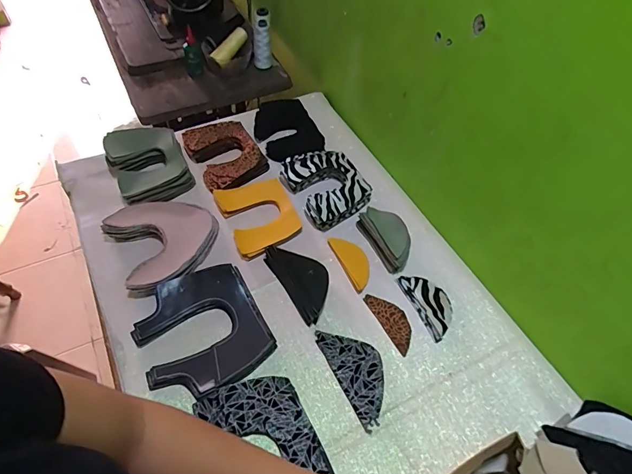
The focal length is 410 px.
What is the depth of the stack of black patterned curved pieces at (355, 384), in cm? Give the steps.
Edges: (316, 330), (371, 430)
Actual size ≈ 16.7 cm
Size in pixels = √((371 - 316)² + (430 - 330)²) = 114 px
Depth = focal length · actual size / size in pixels = 410 · 16.7 / 114 = 60.1 cm
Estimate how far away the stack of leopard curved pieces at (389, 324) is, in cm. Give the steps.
Edges: (366, 294), (407, 353)
Actual size ≈ 11.4 cm
Size in pixels = √((407 - 366)² + (353 - 294)²) = 72 px
Depth = focal length · actual size / size in pixels = 410 · 11.4 / 72 = 64.9 cm
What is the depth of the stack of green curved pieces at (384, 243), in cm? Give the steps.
Edges: (366, 208), (406, 264)
Actual size ≈ 12.1 cm
Size in pixels = √((406 - 366)² + (264 - 208)²) = 69 px
Depth = focal length · actual size / size in pixels = 410 · 12.1 / 69 = 71.9 cm
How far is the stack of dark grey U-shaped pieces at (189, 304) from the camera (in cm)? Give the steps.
Edges: (145, 376), (266, 322)
Actual size ≈ 20.1 cm
Size in pixels = √((266 - 145)² + (376 - 322)²) = 133 px
Depth = focal length · actual size / size in pixels = 410 · 20.1 / 133 = 62.0 cm
